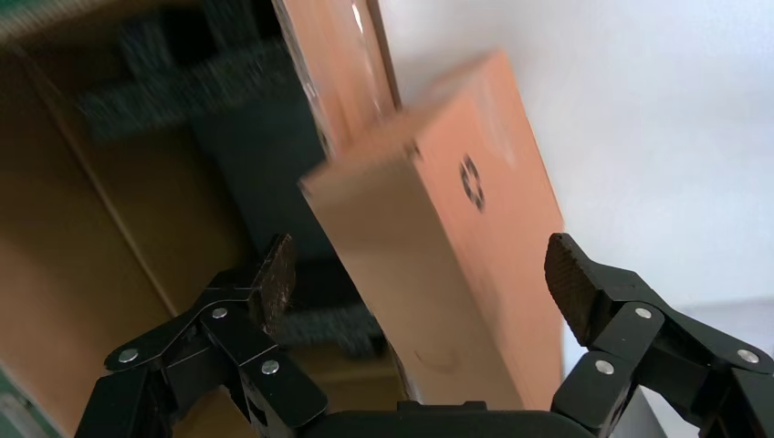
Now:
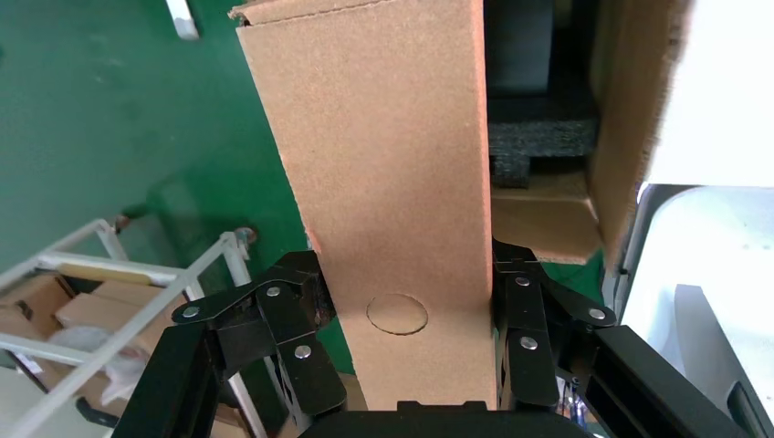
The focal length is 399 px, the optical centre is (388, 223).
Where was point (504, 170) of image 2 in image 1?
[349, 346]
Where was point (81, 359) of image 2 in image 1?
out of view
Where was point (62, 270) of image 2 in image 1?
out of view
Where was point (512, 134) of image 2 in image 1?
[339, 315]
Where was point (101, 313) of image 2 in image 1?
out of view
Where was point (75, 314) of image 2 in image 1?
out of view
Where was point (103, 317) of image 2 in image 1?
out of view
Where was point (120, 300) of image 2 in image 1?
out of view
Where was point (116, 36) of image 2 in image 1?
out of view
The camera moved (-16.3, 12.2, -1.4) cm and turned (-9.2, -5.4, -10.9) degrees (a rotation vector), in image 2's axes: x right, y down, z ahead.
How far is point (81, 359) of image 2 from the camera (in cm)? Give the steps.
In image 1: out of view, so can't triangulate
Depth ≈ 98.9 cm
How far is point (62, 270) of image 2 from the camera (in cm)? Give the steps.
In image 1: out of view, so can't triangulate
Depth ≈ 134.3 cm
